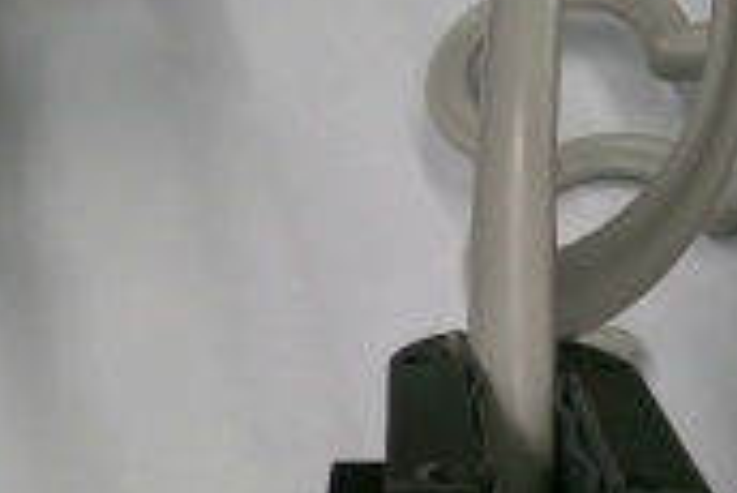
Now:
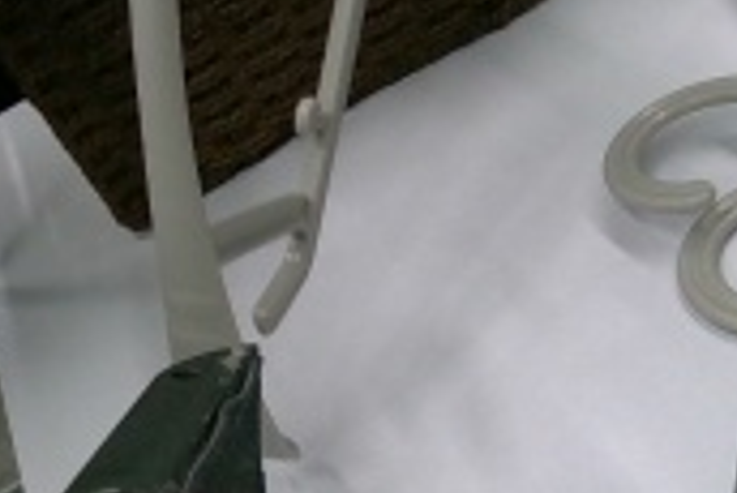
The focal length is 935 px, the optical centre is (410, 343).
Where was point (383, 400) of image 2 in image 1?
[106, 300]
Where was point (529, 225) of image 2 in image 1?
[339, 104]
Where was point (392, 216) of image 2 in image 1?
[195, 38]
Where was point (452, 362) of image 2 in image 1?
[193, 272]
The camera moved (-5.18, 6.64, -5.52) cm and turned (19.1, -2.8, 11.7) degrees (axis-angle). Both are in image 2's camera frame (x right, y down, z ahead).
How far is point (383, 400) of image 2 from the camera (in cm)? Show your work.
Same point in image 1: (106, 300)
Lens distortion: small
Without the rotation = (106, 300) rotated by (-19.1, 2.8, -11.7) degrees = (172, 677)
Shift in y = 677 - 400 = 277 px
Pixels from centre = 677 - 343 = 334 px
Depth = (focal length * move down - pixels from centre * move ahead) / shift = (935 * 6.64 - 334 * (-5.52)) / 277 = (6208.4 - (-1843.68)) / 277 = 8052.08 / 277 = 29.1 cm
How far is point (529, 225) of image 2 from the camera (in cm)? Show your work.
Same point in image 1: (339, 104)
Lens distortion: small
Without the rotation = (339, 104) rotated by (-19.1, 2.8, -11.7) degrees = (372, 433)
Shift in y = 433 - 225 = 208 px
Pixels from centre = 433 - 343 = 90 px
Depth = (focal length * move down - pixels from centre * move ahead) / shift = (935 * 6.64 - 90 * (-5.52)) / 208 = (6208.4 - (-496.8)) / 208 = 6705.2 / 208 = 32.2 cm
